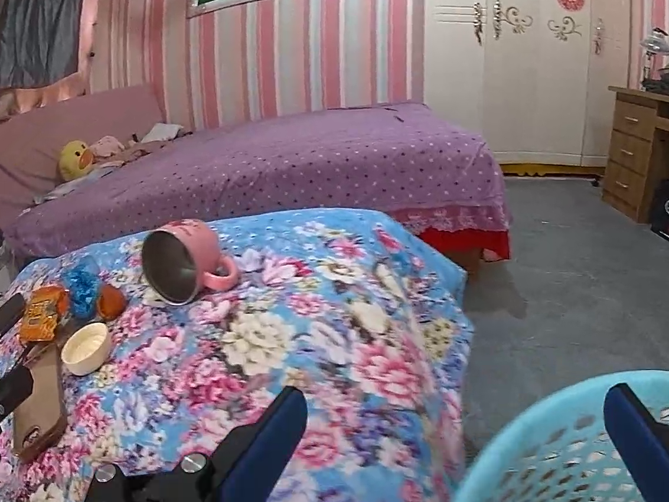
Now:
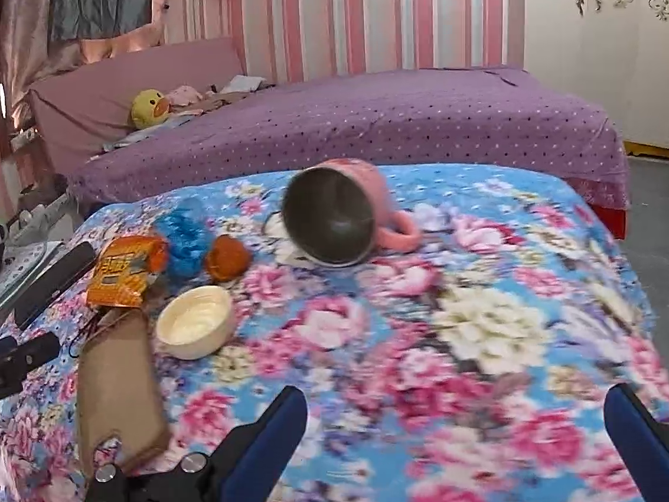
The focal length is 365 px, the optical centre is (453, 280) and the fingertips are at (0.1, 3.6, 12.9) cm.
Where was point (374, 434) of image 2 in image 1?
[173, 416]
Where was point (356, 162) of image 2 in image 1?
[187, 222]
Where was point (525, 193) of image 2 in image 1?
[332, 231]
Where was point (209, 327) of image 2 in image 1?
[92, 351]
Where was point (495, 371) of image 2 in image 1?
[251, 373]
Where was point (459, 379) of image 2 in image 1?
[226, 378]
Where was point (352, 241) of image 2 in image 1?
[183, 285]
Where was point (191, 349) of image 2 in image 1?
[81, 367]
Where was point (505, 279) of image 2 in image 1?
[280, 305]
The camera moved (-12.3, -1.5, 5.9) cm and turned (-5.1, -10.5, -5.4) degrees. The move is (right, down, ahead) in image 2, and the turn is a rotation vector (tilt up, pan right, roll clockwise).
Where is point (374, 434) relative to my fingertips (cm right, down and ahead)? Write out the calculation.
Same point in image 1: (173, 416)
Lens distortion: too large to triangulate
Depth by eye ≈ 15.7 cm
Right of the camera ≈ -3.7 cm
Down from the camera ≈ 7.2 cm
Offset = (right, down, depth) - fingertips = (-3.7, 7.2, 15.7) - (0.1, 3.6, 12.9) = (-3.8, 3.6, 2.8) cm
Between the fingers? no
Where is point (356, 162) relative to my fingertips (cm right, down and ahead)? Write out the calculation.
Same point in image 1: (187, 222)
Lens distortion: too large to triangulate
Depth by eye ≈ 26.0 cm
Right of the camera ≈ -7.3 cm
Down from the camera ≈ -9.0 cm
Offset = (right, down, depth) - fingertips = (-7.3, -9.0, 26.0) - (0.1, 3.6, 12.9) = (-7.4, -12.6, 13.1) cm
Between the fingers? no
